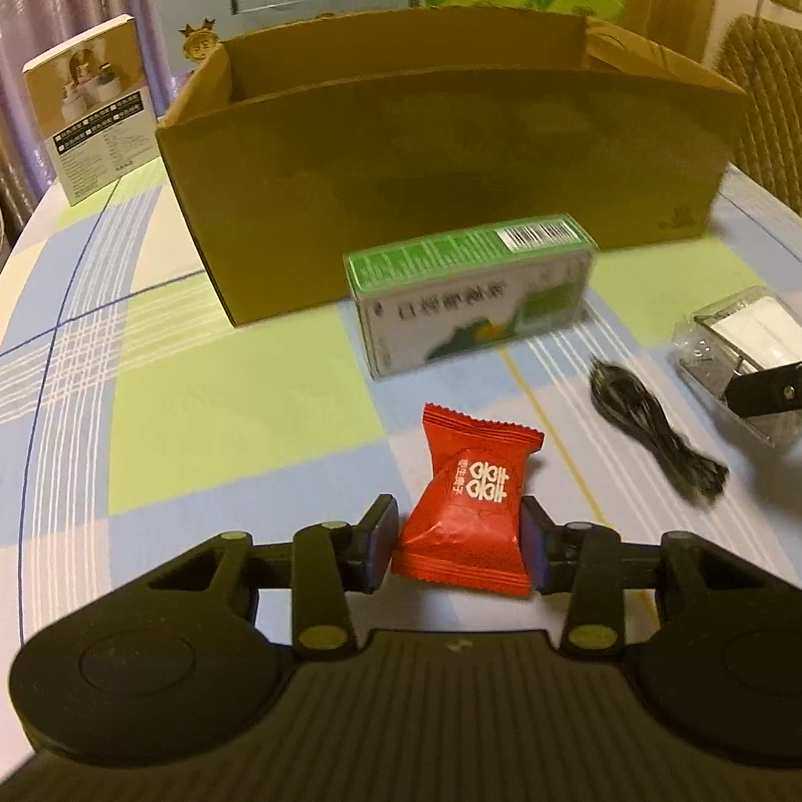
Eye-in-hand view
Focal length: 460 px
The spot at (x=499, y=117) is 3.9 inches above the table.
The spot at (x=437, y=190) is 2.4 inches above the table.
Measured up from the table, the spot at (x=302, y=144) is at 3.9 inches.
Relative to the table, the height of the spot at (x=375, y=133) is 3.9 inches.
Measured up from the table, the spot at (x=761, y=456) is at 0.0 inches.
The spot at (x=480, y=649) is 4.3 inches above the table.
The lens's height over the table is 7.0 inches.
